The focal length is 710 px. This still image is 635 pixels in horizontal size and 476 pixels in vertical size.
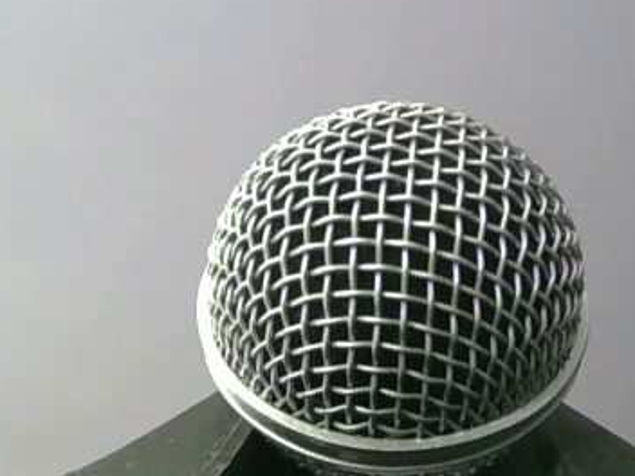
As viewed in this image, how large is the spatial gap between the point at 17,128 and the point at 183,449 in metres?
0.574

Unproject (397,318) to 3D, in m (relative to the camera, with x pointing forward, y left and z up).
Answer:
(0.079, -0.009, -0.009)

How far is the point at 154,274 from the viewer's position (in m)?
0.639

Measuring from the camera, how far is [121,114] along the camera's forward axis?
1.970 ft

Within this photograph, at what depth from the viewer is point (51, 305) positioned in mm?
648

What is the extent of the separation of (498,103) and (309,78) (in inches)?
6.35

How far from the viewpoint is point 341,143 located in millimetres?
87

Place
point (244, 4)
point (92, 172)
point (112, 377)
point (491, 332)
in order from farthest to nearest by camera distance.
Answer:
point (112, 377) > point (92, 172) > point (244, 4) > point (491, 332)

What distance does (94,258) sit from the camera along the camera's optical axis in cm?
63.5

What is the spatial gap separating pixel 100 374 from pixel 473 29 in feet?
1.475

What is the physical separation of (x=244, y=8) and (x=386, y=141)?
20.59 inches

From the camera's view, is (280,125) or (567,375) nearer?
(567,375)

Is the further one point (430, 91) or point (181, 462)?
point (430, 91)

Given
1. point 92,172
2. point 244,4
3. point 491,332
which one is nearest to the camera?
point 491,332

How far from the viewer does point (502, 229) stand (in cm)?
8.2

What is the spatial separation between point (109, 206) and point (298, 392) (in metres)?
0.567

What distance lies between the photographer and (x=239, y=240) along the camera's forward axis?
91 mm

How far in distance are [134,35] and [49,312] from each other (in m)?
0.253

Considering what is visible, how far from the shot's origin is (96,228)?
2.058ft

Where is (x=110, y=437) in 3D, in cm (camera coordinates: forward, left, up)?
(68.6, 19.4, -18.9)

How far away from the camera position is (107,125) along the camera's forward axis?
603mm

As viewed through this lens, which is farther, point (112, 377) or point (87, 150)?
point (112, 377)

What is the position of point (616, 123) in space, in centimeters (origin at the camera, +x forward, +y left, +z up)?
(59.7, -26.1, 10.1)
